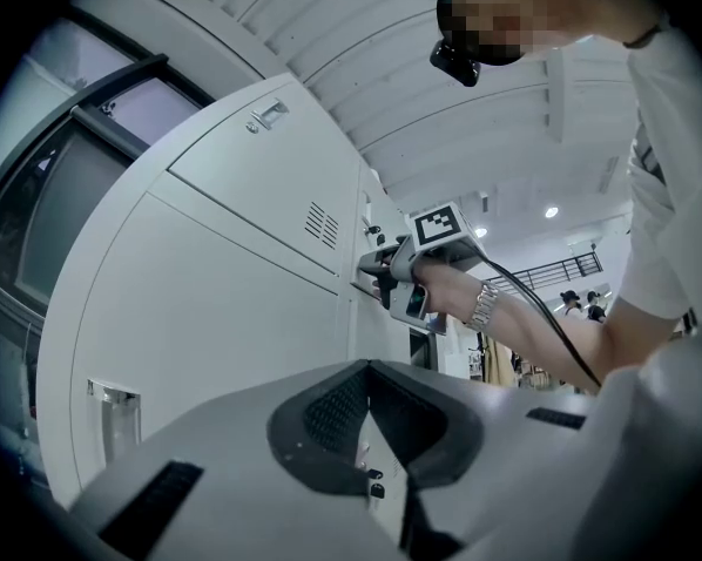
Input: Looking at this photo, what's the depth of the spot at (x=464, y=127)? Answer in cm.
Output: about 101.6 cm
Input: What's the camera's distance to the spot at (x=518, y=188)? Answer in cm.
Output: about 343.0 cm
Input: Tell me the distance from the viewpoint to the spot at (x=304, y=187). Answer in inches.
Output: about 10.2 in
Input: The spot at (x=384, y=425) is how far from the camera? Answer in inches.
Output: about 3.2 in
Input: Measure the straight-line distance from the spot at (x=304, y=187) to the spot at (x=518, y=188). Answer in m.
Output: about 6.201 m
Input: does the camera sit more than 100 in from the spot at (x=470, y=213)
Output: yep
